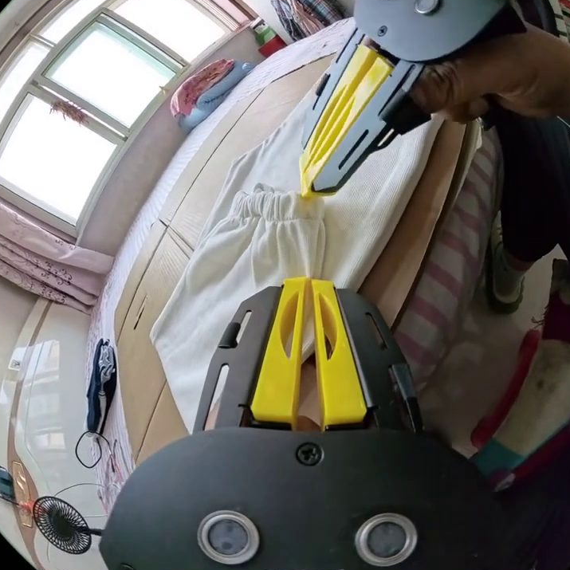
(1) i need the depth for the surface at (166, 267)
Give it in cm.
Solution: The surface at (166, 267) sits about 65.8 cm away.
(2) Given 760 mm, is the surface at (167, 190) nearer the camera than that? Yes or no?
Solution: No.
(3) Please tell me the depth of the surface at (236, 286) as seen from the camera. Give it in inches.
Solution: The surface at (236, 286) sits about 13.1 in away.
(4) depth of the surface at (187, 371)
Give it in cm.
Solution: The depth is 33.6 cm.
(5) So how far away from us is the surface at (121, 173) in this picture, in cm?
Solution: Looks like 185.0 cm.
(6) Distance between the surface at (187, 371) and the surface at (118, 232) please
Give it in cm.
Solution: They're about 246.0 cm apart.
